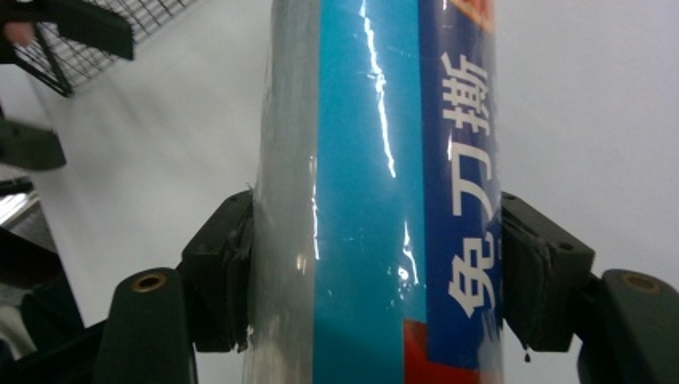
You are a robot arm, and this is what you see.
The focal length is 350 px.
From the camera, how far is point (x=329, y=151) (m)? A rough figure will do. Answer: 0.06 meters
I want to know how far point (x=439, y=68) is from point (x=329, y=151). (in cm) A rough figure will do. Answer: 3 centimeters
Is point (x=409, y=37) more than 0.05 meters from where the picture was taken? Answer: yes
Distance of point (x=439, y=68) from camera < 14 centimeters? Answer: yes
